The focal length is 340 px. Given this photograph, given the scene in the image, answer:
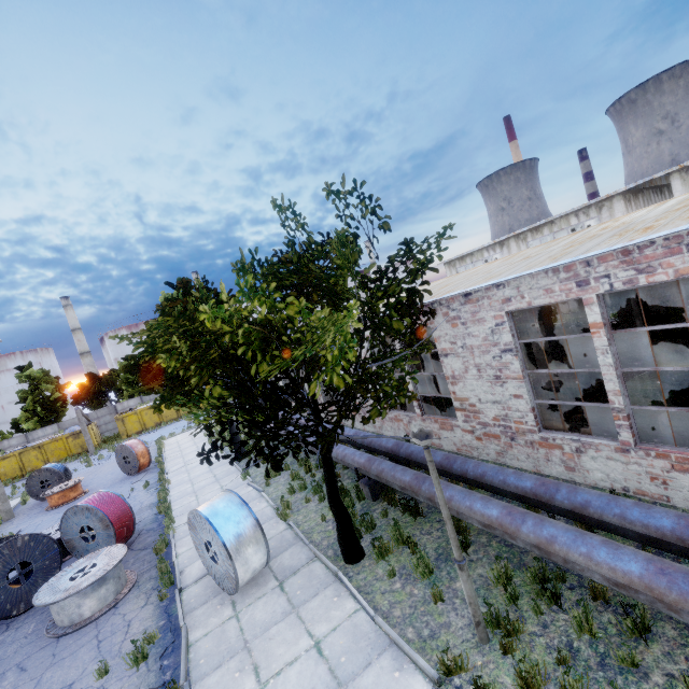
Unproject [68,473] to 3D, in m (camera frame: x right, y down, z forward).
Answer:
(-17.78, 8.29, 22.19)

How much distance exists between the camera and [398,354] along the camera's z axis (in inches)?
239

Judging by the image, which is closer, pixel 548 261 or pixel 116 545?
pixel 548 261

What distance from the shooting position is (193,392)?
19.7ft

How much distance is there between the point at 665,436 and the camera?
7.23 m

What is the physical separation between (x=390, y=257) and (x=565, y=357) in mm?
15872

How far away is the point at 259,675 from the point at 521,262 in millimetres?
10992

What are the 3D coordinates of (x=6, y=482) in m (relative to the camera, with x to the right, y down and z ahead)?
(-30.94, 12.68, 31.58)

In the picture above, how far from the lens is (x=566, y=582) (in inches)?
225

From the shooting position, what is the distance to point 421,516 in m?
8.55

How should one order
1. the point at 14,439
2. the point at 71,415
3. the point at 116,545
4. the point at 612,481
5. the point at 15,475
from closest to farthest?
the point at 612,481 < the point at 116,545 < the point at 15,475 < the point at 14,439 < the point at 71,415

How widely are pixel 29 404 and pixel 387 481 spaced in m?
49.2

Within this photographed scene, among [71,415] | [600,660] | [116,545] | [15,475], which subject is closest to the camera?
[600,660]

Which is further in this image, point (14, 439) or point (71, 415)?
point (71, 415)

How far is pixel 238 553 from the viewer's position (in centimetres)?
739

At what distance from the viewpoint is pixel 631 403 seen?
7465 millimetres

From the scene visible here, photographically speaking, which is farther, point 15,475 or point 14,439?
point 14,439

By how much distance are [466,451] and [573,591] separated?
5.42m

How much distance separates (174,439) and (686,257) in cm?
3138

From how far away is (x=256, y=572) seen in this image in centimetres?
795

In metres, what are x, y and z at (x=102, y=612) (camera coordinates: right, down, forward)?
(-6.08, 6.73, 8.67)

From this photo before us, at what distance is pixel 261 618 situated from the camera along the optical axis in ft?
22.8

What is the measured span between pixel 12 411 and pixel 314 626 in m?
79.1
